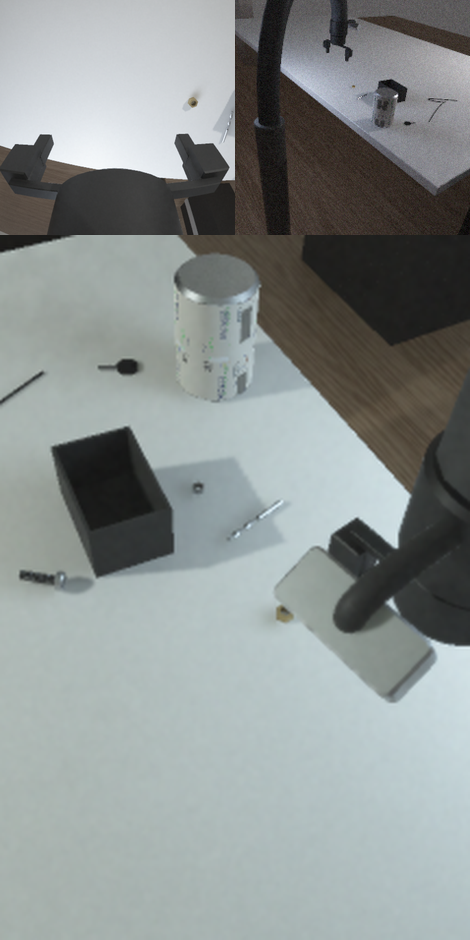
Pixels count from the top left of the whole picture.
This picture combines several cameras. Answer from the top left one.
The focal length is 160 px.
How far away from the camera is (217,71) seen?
0.195 meters

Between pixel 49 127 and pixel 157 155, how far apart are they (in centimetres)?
18.6

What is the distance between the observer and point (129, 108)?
226 mm

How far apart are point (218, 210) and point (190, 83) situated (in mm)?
1480

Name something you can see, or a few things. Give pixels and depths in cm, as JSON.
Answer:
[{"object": "nut", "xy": [194, 103], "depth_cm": 21.7}]

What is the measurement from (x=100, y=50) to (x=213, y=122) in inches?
8.13

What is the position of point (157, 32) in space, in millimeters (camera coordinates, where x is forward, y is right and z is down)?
(176, 49, -104)

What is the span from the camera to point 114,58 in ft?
0.634

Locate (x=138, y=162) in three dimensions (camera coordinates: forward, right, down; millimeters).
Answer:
(277, 36, 79)

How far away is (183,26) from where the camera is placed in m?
0.169

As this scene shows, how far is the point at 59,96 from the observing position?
0.219 m

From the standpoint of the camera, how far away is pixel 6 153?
1.229 m

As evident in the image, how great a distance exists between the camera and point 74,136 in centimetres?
25.1

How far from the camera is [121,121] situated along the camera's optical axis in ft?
0.778
